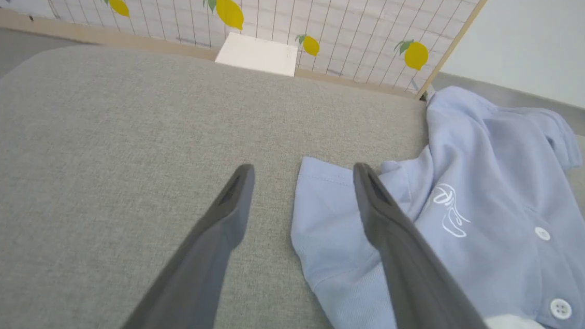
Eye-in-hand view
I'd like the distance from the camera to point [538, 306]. About 16.0 centimetres.
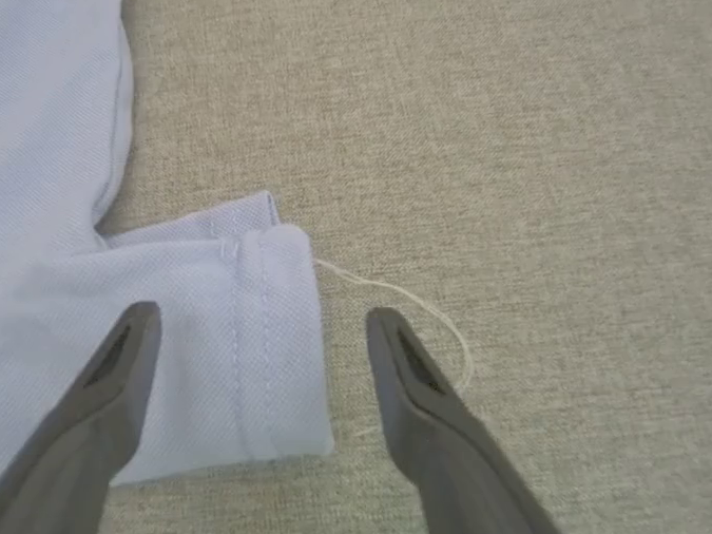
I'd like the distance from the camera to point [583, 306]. About 15.7 centimetres.
